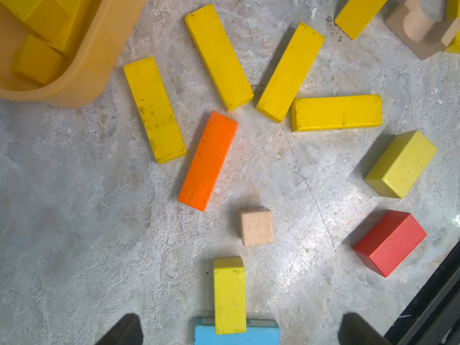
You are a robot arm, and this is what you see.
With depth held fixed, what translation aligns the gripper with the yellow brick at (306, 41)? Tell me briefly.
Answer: Move the gripper 6.5 centimeters right and 10.2 centimeters up.
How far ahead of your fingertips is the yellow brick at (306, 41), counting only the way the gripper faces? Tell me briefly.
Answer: Close to 20.6 centimeters.
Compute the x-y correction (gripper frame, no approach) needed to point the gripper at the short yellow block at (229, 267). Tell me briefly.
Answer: Move 1.0 centimeters left and 7.2 centimeters down.
